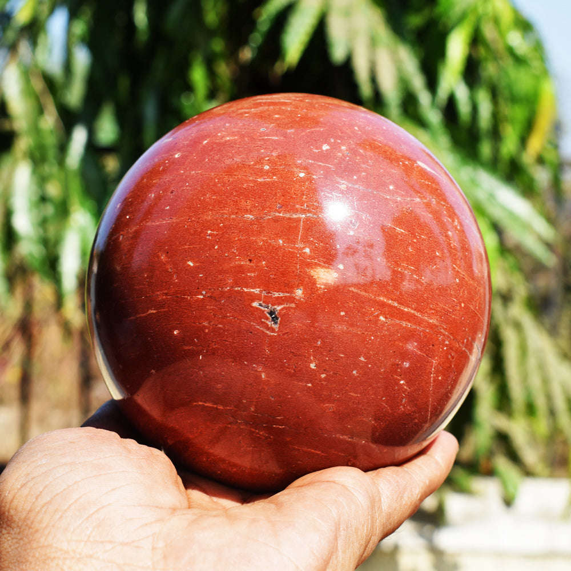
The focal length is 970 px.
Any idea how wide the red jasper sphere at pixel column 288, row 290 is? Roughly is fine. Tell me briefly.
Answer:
Best guess: 135 mm.
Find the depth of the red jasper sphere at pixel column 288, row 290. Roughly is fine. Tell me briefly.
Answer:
316 mm from the camera.
